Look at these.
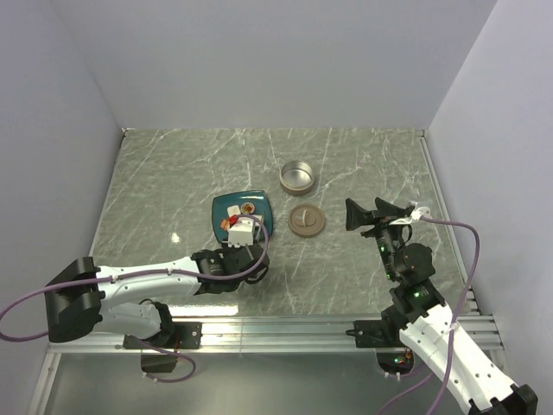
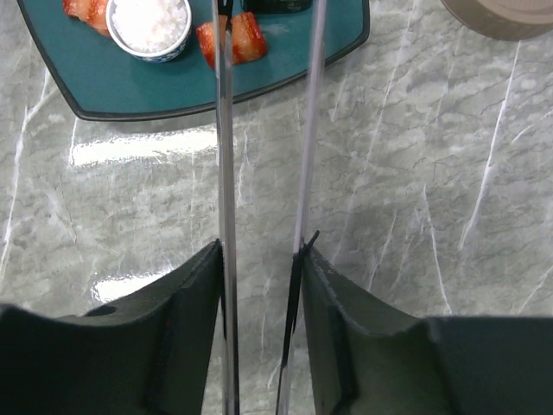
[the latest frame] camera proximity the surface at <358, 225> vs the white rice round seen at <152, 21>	white rice round seen at <152, 21>
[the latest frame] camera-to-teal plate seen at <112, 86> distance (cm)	18.3
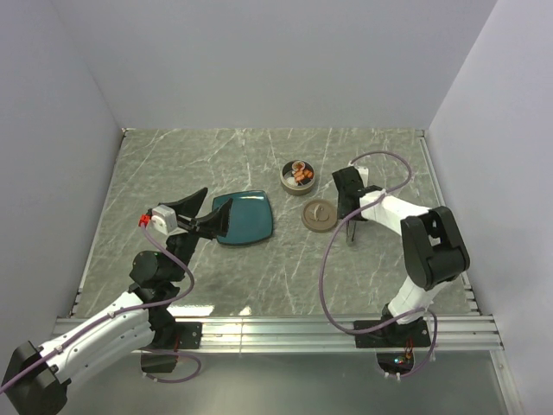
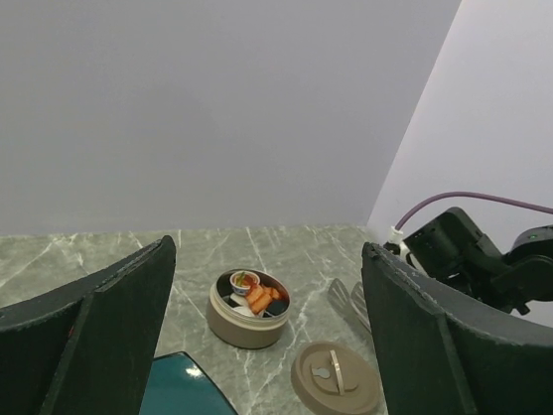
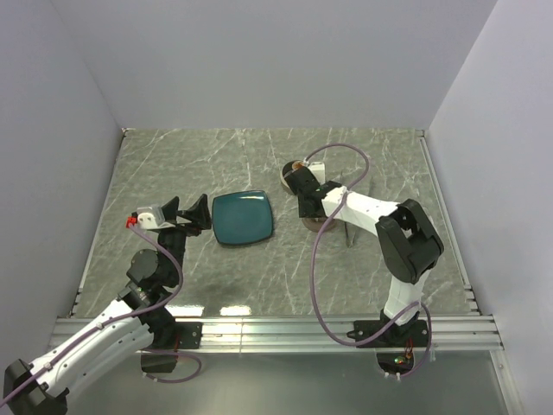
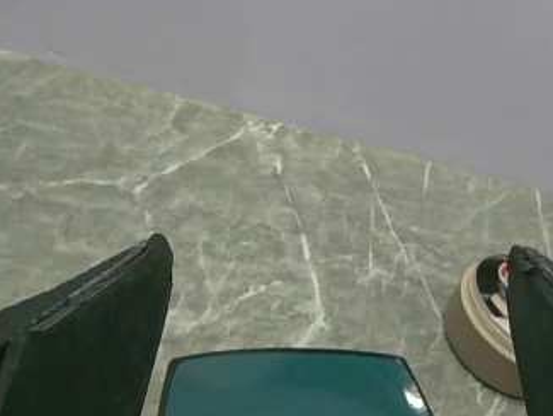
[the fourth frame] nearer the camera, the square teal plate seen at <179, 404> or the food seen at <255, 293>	square teal plate
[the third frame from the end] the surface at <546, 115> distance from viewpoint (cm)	69.5
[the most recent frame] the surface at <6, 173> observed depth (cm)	52.7
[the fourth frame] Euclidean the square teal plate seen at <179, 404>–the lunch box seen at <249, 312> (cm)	14.9
